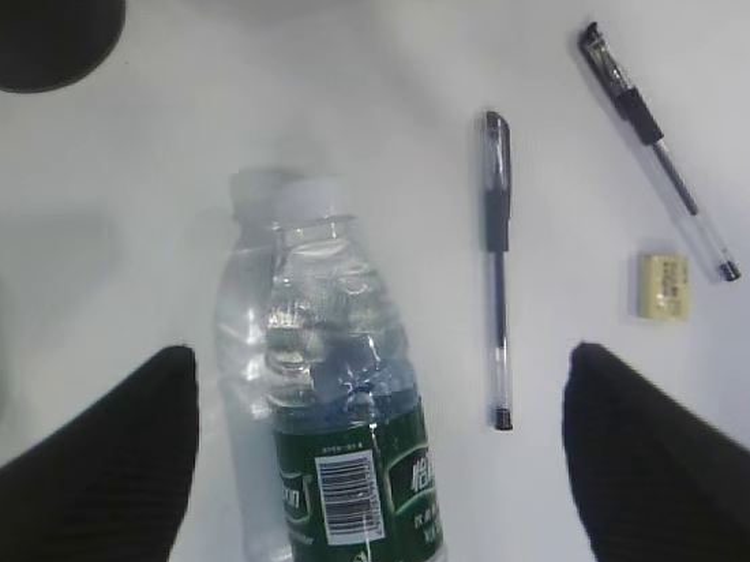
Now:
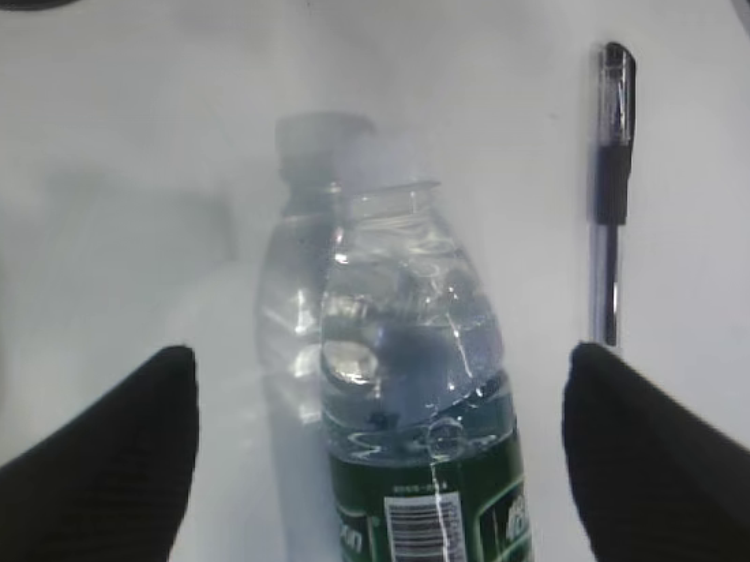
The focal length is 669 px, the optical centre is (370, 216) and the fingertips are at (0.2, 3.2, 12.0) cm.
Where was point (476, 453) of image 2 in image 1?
[385, 420]
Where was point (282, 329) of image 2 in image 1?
[236, 340]
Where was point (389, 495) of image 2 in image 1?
[319, 456]
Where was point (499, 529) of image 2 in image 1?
[405, 482]
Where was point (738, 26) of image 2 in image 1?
[590, 98]
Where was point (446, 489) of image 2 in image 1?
[362, 447]
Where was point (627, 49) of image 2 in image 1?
[501, 116]
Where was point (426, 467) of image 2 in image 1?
[346, 431]
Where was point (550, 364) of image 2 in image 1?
[454, 365]
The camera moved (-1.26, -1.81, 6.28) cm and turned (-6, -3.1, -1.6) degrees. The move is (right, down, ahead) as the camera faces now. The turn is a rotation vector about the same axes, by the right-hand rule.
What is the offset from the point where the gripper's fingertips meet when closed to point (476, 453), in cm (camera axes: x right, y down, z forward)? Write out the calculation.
Same point in image 1: (385, 420)
Lens distortion: small
With the camera's turn undone = (385, 420) rotated by (6, 3.1, 1.6) degrees = (416, 347)
Parallax in y = 347 - 453 = -106 px
Pixels from centre = 347 - 216 = 131 px
Depth = (focal length * move down - pixels from centre * move ahead) / parallax = (669 * (-1.81) - 131 * 6.28) / (-106) = (-1210.89 - 822.68) / (-106) = -2033.57 / (-106) = 19.2 cm
Right of the camera = (x - centre x) * depth / focal length = (476 - 370) * 19.2 / 669 = 3.0 cm
Down from the camera = (y - centre y) * depth / focal length = (453 - 216) * 19.2 / 669 = 6.8 cm
From the fingertips = (right, down, depth) - fingertips = (3.0, 6.8, 19.2) - (0.2, 3.2, 12.0) = (2.8, 3.6, 7.2) cm
Is that point where the fingertips would close? no
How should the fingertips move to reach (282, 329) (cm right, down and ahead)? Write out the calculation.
Same point in image 1: (236, 340)
Lens distortion: small
With the camera's turn undone = (236, 340) rotated by (6, 3.1, 1.6) degrees = (272, 265)
Parallax in y = 265 - 329 = -64 px
Pixels from centre = 265 - 216 = 49 px
Depth = (focal length * move down - pixels from centre * move ahead) / parallax = (669 * (-1.81) - 49 * 6.28) / (-64) = (-1210.89 - 307.72) / (-64) = -1518.61 / (-64) = 23.7 cm
Right of the camera = (x - centre x) * depth / focal length = (282 - 370) * 23.7 / 669 = -3.1 cm
Down from the camera = (y - centre y) * depth / focal length = (329 - 216) * 23.7 / 669 = 4.0 cm
From the fingertips = (right, down, depth) - fingertips = (-3.1, 4.0, 23.7) - (0.2, 3.2, 12.0) = (-3.3, 0.8, 11.7) cm
Is that point where the fingertips would close? no
